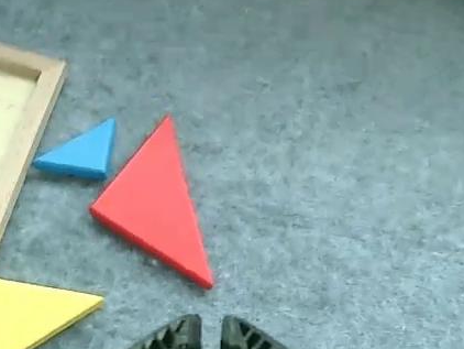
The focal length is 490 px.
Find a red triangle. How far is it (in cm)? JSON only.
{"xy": [146, 206], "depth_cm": 23.6}
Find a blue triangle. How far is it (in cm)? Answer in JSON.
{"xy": [83, 156], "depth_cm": 23.8}
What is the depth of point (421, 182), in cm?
28.4
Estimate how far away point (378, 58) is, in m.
0.312
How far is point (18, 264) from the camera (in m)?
0.223
